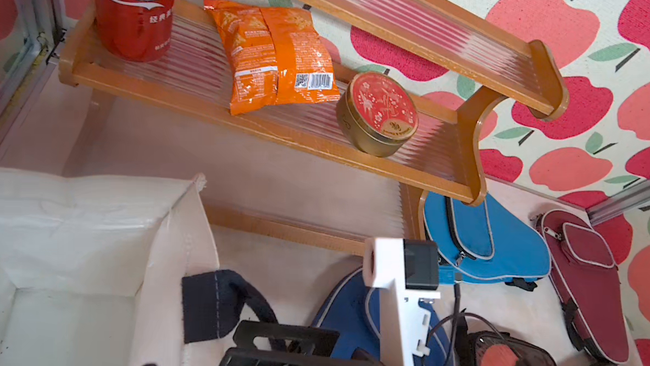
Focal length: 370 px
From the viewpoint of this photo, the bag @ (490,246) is 62.8 centimetres away.
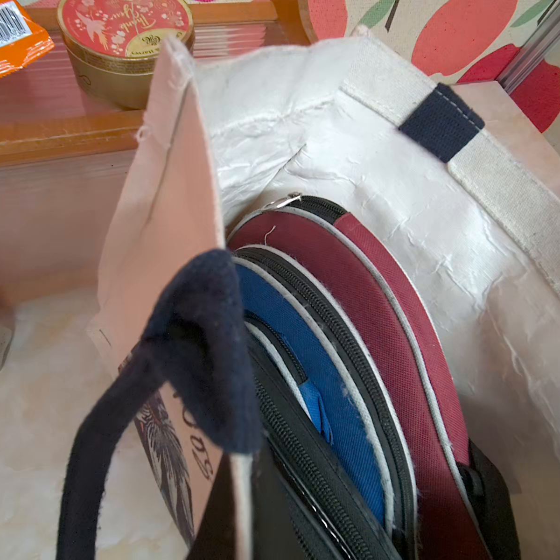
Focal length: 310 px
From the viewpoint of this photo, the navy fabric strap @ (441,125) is 15.2 centimetres away.
